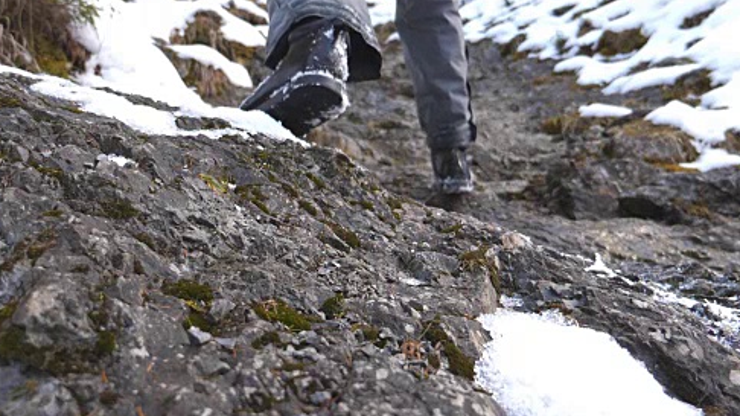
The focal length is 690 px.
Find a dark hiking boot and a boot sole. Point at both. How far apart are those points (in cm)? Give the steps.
Dark hiking boot: at (306, 78), depth ≈ 128.2 cm
Boot sole: at (305, 102), depth ≈ 132.6 cm
Difference in the image plane ≈ 3.9 cm
Depth difference = 132.6 − 128.2 = 4.4 cm
Distance = √(difference in the image plane² + depth difference²) = √(3.9² + 4.4²) = 5.9 cm
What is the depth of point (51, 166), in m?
0.939
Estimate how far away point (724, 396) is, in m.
0.832
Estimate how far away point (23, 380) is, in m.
0.658
